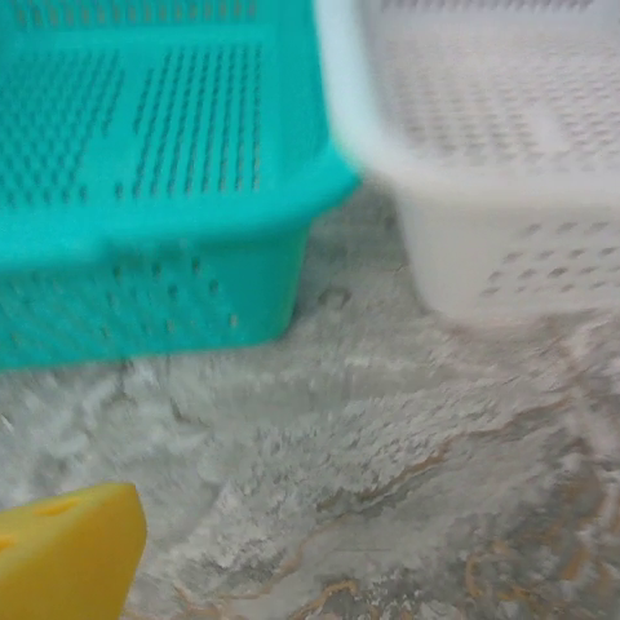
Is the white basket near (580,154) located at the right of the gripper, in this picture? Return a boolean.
true

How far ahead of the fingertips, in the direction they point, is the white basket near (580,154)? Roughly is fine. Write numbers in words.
twenty-three centimetres

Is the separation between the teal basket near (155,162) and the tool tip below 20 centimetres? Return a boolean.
false

